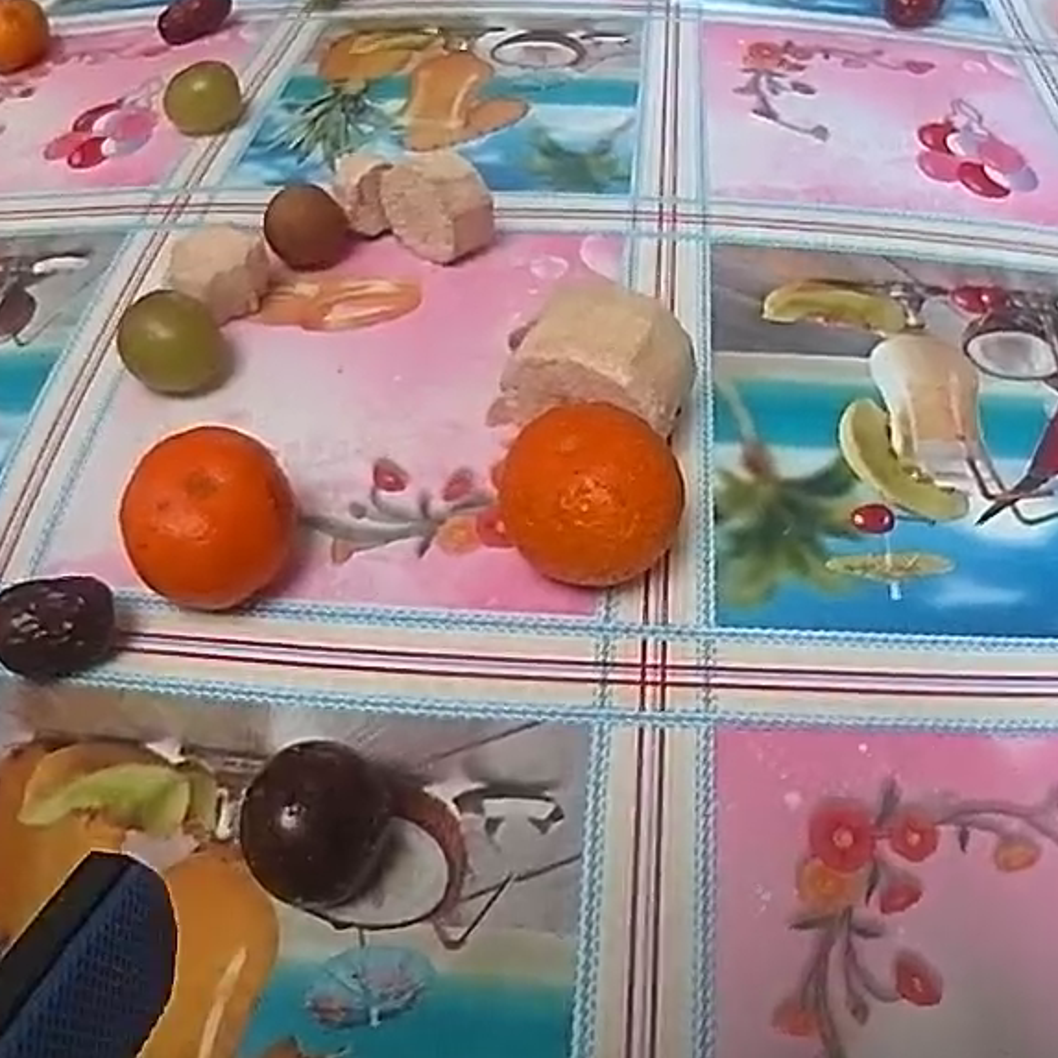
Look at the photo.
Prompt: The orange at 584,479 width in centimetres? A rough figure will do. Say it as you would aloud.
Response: Three centimetres

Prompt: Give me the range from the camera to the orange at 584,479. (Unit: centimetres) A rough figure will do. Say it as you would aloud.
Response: Twenty centimetres

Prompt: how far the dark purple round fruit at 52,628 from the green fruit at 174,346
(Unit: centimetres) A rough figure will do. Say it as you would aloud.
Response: Eight centimetres

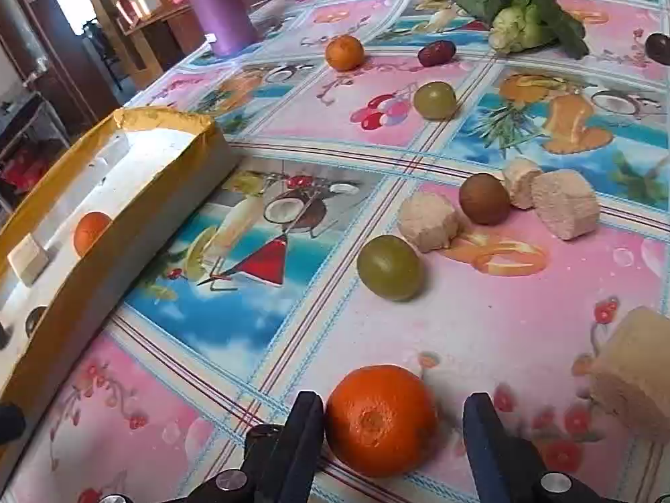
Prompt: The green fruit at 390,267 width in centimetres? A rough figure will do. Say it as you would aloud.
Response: Three centimetres

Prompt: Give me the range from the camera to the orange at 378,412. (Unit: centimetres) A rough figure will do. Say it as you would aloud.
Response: Eleven centimetres

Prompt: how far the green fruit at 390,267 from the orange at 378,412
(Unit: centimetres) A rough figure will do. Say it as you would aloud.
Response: Six centimetres

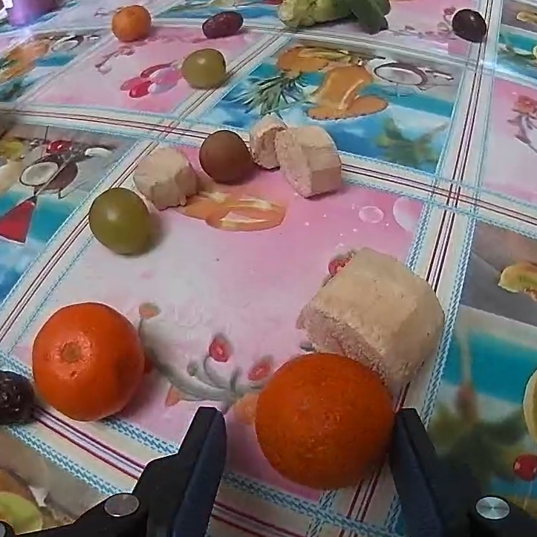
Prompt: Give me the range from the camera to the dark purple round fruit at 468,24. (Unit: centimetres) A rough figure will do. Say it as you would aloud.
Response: Twenty-eight centimetres

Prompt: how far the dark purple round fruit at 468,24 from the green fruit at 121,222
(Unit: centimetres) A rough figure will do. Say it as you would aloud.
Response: Twenty-nine centimetres

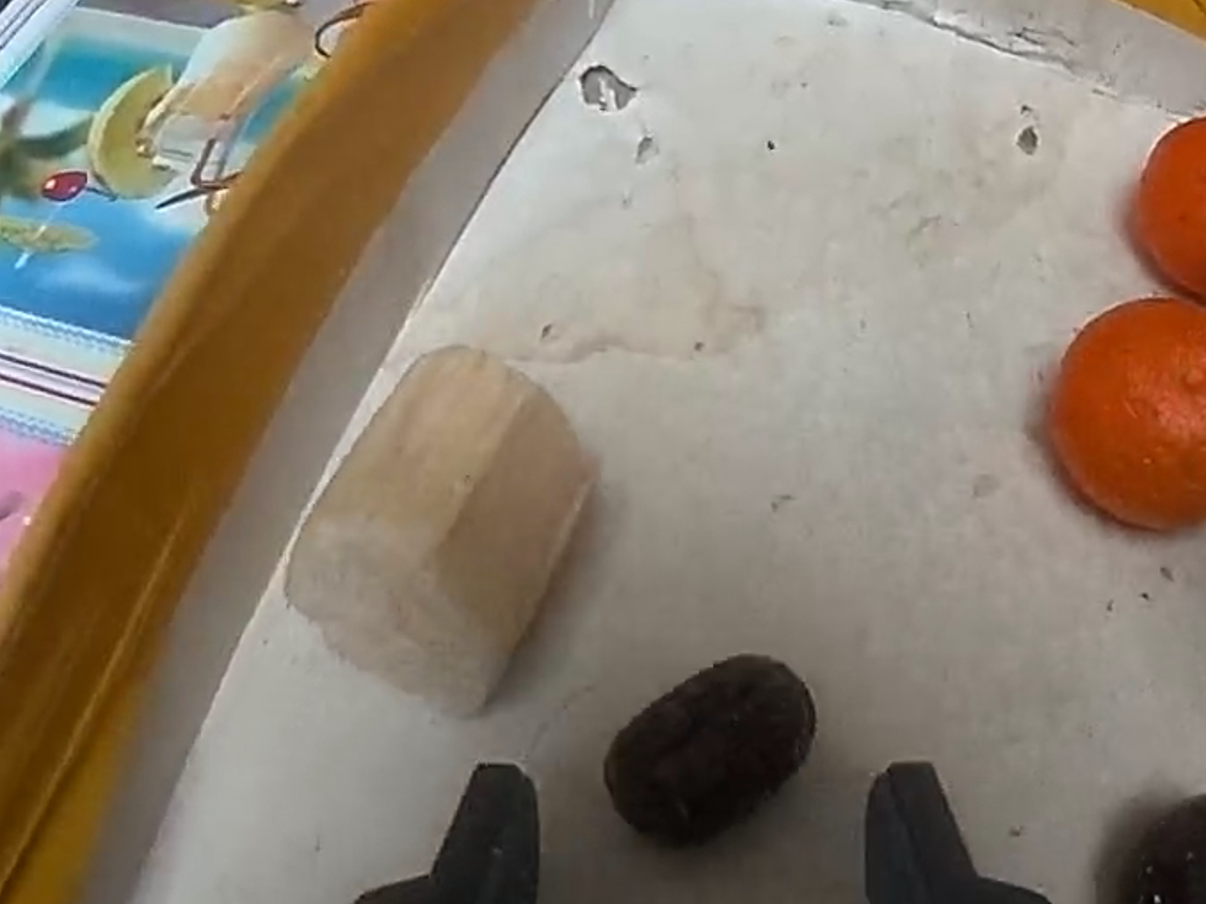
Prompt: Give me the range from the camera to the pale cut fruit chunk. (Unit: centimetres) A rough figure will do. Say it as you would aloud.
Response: Twelve centimetres

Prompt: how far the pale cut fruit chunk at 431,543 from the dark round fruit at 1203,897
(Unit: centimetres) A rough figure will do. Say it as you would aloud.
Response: Ten centimetres

